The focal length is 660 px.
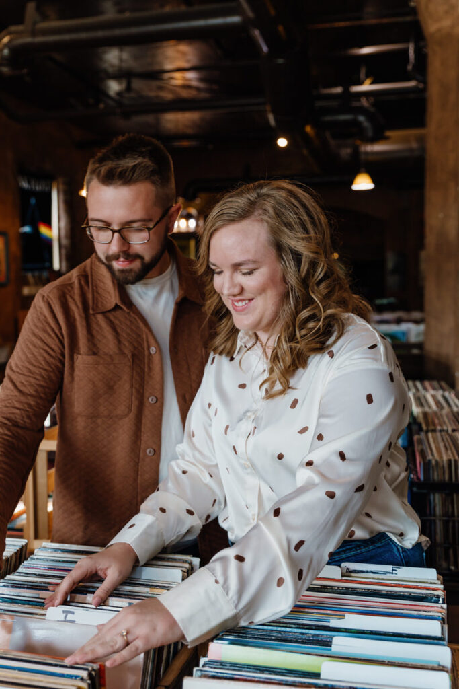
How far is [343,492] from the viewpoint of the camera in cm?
115

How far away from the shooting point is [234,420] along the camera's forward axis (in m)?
1.53

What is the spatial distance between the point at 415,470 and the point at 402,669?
1.44 m

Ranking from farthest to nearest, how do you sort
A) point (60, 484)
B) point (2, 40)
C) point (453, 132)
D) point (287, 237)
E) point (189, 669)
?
point (2, 40) > point (453, 132) > point (60, 484) > point (287, 237) > point (189, 669)

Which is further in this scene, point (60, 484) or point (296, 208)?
point (60, 484)

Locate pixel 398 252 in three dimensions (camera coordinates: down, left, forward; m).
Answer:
(-2.06, -3.78, 14.73)

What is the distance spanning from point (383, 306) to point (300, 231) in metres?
10.5

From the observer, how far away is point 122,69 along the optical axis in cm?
948

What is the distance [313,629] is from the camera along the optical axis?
1045 millimetres

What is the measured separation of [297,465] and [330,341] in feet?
0.89

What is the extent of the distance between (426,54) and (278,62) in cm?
313

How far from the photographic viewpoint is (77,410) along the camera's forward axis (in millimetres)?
1859

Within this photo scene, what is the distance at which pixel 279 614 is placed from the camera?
1057 mm

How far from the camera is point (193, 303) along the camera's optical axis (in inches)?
79.4

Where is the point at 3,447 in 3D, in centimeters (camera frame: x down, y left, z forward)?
(26, 57, 166)

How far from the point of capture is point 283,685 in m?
0.90

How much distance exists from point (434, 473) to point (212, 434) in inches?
38.6

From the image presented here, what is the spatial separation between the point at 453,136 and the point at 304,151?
4255 millimetres

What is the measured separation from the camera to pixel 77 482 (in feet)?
6.25

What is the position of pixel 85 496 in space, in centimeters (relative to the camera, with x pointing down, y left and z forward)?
(44, 42, 191)

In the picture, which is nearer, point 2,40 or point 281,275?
point 281,275

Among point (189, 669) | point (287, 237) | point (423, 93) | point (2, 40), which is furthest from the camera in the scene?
point (423, 93)

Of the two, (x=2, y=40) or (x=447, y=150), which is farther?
(x=2, y=40)
